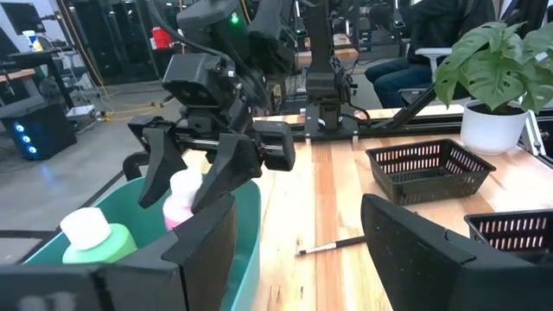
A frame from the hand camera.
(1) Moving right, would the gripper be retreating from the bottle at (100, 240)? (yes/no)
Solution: yes
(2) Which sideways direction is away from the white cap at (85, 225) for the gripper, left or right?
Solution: right
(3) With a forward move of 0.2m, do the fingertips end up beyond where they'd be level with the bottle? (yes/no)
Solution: yes
